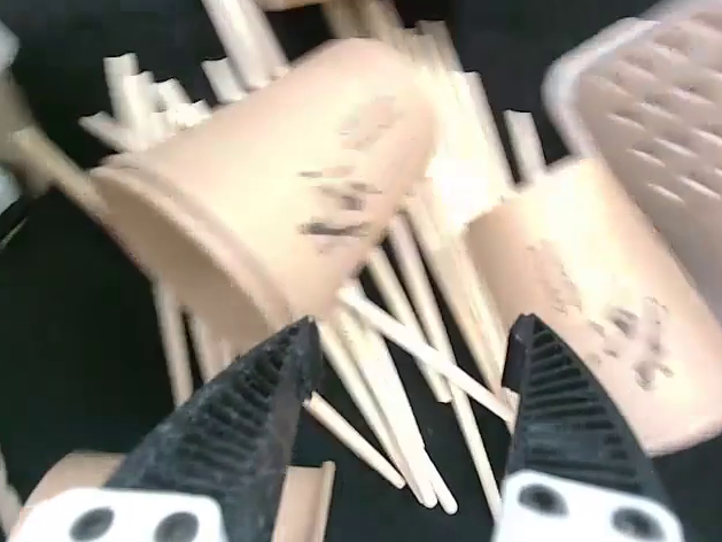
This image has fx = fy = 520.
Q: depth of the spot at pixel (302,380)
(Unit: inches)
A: roughly 4.9 in
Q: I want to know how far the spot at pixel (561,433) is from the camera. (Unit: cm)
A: roughly 9.2 cm
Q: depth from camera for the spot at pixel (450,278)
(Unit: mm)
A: roughly 223 mm
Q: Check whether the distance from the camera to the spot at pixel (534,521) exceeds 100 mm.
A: nope
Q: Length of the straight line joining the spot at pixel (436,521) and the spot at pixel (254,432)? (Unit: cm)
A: roughly 15.8 cm
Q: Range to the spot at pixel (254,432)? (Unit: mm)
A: roughly 96 mm
